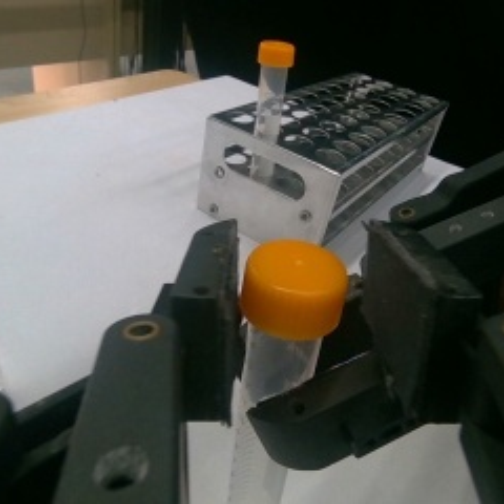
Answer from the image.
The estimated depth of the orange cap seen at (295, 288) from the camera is 0.09 m.
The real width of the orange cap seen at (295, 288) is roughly 0.02 m.
